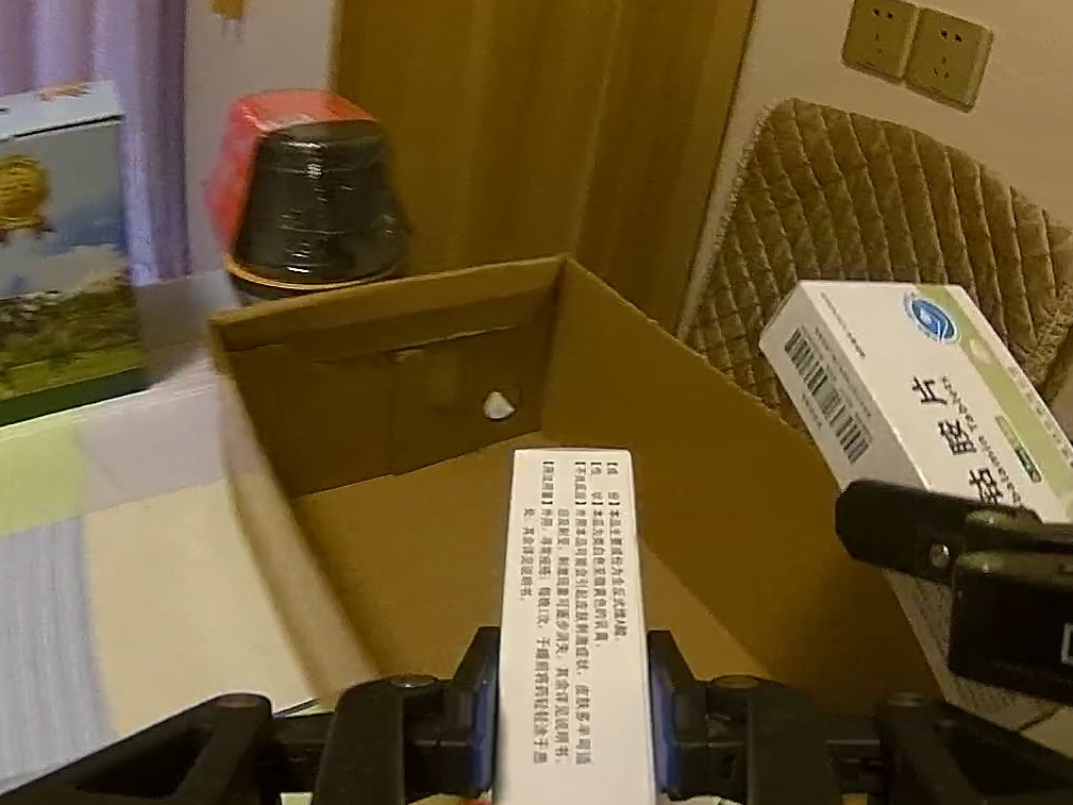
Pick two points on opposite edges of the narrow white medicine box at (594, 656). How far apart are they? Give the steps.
True size ≈ 2.5 cm
Edges: (500, 656), (648, 656)
Apparent size = 648 − 500 = 148 px
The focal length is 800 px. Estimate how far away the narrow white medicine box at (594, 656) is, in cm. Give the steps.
Depth = focal length × true size / apparent size = 800 × 2.5 / 148 = 13.5 cm
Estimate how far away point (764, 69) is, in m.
0.84
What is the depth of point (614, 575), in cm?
14.3
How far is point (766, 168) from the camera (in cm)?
81.2
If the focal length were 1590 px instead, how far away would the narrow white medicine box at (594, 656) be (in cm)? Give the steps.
Depth = focal length × true size / apparent size = 1590 × 2.5 / 148 = 26.9 cm
